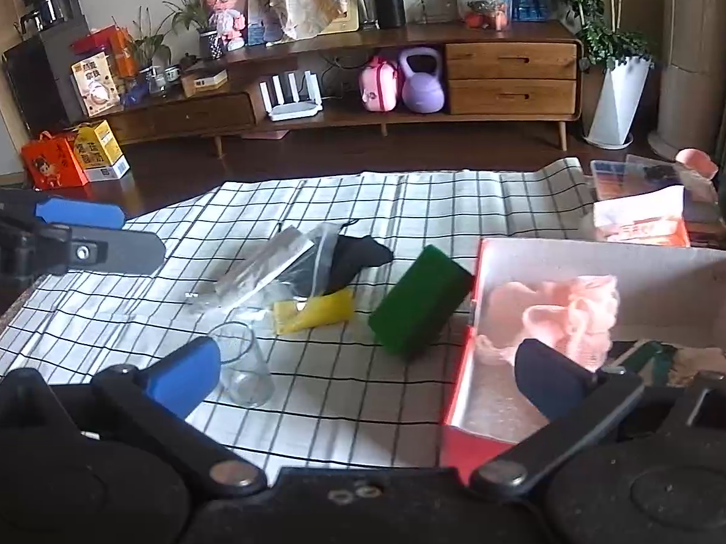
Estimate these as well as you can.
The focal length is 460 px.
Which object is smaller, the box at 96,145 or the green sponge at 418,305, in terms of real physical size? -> The green sponge
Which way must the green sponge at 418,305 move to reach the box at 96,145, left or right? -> Left
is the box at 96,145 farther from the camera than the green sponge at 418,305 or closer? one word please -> Farther
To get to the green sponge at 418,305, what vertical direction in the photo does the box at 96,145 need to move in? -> Down
